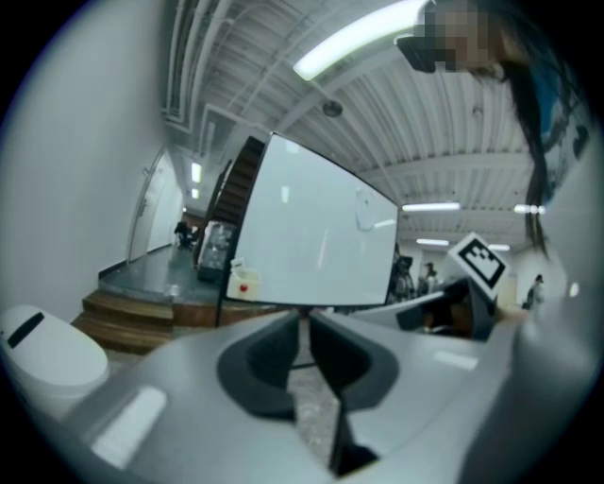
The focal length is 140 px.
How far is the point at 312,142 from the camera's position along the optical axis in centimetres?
200.4

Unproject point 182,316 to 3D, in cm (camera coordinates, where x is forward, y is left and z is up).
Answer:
(115.6, 131.4, -80.1)

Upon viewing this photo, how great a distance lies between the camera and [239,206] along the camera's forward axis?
117.03 inches

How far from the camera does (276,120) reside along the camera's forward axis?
1663 millimetres

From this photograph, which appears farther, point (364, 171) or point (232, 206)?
point (232, 206)

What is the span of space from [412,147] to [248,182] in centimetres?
287.5

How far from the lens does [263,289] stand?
2.012 ft

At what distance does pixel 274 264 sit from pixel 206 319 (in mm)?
1396

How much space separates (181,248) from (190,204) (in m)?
1.51

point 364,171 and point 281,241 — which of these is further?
point 364,171

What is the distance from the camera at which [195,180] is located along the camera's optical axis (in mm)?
3261

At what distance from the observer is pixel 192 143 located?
192.1cm

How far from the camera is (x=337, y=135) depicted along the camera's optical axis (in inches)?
72.91

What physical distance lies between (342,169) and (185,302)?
6.492 ft

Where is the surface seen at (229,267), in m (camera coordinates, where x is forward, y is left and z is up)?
(0.538, 0.304, -0.101)

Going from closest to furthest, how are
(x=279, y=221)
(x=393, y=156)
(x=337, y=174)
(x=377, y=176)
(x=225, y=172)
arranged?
(x=279, y=221) → (x=337, y=174) → (x=393, y=156) → (x=377, y=176) → (x=225, y=172)

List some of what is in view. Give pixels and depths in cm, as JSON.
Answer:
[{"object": "whiteboard", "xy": [315, 236], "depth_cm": 73.2}]

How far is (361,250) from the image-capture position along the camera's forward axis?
2.877 ft
